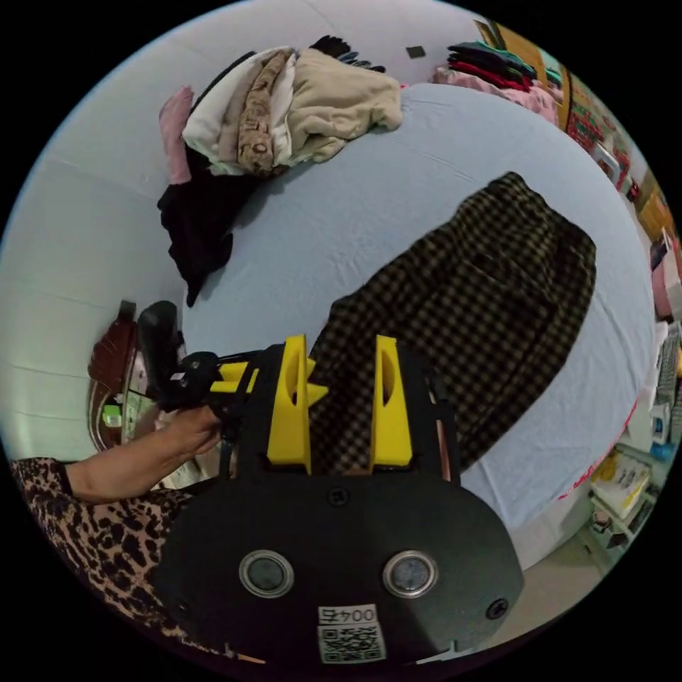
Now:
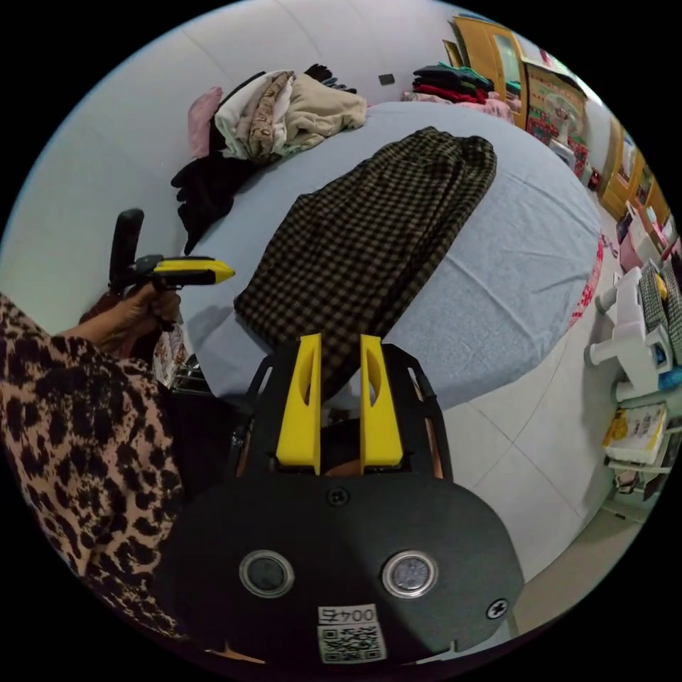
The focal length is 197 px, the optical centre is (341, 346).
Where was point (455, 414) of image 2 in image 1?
hidden
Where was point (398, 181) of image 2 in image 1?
[461, 317]
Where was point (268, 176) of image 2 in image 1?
[273, 202]
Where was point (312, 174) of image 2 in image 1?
[331, 228]
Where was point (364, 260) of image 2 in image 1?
hidden
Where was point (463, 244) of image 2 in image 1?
[500, 442]
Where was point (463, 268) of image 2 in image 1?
[485, 471]
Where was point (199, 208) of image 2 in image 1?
[191, 261]
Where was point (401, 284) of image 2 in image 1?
hidden
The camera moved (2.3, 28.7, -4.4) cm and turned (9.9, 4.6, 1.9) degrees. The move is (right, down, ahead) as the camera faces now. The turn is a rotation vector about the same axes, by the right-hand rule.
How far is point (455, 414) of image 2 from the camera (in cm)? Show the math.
Match in image 1: hidden, so can't triangulate
Estimated depth ~ 85.1 cm
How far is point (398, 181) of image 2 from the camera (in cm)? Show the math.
Match in image 1: (461, 317)
Lens distortion: too large to triangulate
Estimated depth ~ 26.6 cm
